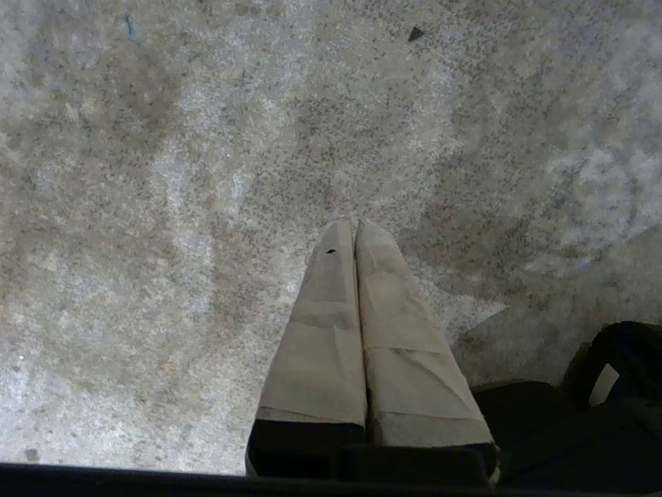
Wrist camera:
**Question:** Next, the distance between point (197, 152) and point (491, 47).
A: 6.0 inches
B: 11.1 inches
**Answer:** B

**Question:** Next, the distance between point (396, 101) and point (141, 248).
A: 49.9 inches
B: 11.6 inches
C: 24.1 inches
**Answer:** B

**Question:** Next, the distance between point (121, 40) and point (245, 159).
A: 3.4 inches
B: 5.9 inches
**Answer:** B

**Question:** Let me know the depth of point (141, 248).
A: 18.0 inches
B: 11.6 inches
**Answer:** A

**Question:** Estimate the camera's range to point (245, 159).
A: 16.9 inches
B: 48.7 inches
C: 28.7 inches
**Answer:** A

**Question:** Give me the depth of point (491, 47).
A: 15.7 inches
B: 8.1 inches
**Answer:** A

